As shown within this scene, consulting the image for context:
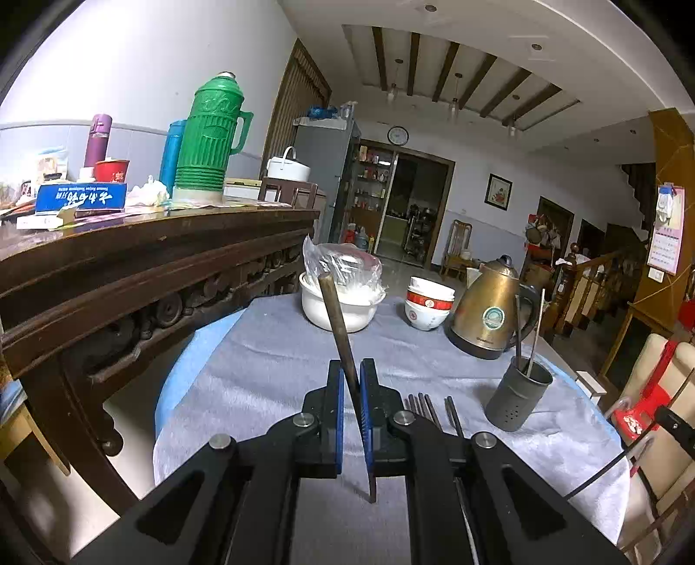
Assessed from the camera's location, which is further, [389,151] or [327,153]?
[389,151]

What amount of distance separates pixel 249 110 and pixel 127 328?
219.4 cm

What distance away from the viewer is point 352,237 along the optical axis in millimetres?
4329

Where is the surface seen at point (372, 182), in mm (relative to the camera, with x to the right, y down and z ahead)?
(479, -2104, 4514)

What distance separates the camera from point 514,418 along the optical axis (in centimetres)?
31.7

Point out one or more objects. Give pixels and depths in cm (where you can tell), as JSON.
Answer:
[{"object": "dark chopstick", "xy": [337, 317]}, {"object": "green thermos", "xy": [209, 139], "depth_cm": 44.7}, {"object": "cup", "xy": [519, 400], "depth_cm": 31.0}, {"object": "dark wooden sideboard", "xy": [130, 270], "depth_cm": 25.0}]

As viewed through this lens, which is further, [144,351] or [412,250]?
[412,250]

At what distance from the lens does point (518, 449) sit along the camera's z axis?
28.7cm

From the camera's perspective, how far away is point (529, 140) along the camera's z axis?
10.116 feet

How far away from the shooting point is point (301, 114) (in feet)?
8.78

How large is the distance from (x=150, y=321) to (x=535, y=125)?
4564 millimetres

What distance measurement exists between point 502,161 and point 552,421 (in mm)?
5027

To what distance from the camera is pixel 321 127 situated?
2.56 metres

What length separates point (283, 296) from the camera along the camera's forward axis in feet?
2.10

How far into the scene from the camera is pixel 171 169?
0.52 meters

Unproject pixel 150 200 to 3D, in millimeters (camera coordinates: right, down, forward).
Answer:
(-347, -173, 354)

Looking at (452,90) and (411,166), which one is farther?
(411,166)

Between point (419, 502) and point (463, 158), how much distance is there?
200.06 inches
